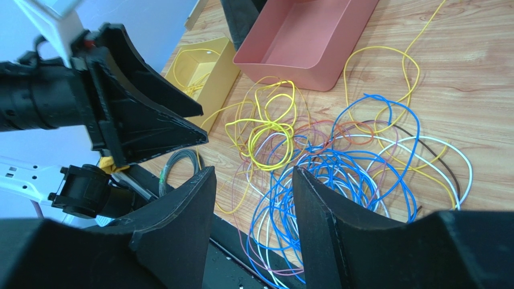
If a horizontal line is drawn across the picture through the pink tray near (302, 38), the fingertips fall below it.
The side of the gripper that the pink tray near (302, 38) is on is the right.
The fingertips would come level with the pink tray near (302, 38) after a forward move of 361 mm.
